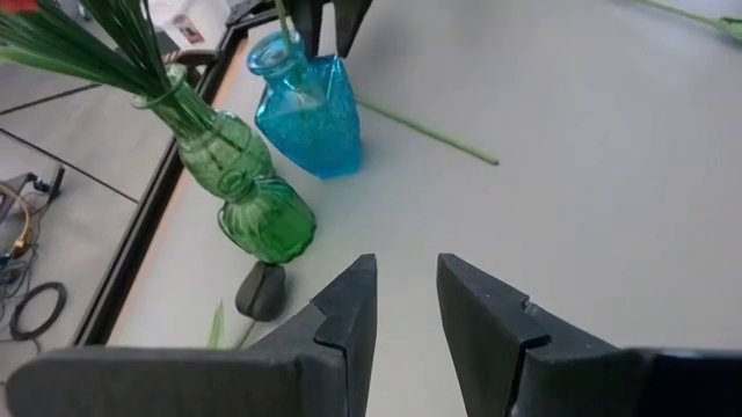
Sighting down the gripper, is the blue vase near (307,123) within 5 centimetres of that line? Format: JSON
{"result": false}
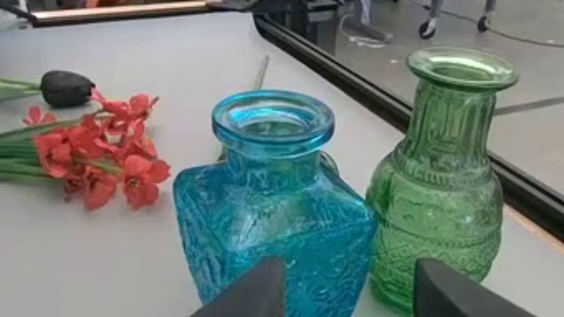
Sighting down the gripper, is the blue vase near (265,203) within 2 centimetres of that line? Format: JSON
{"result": false}
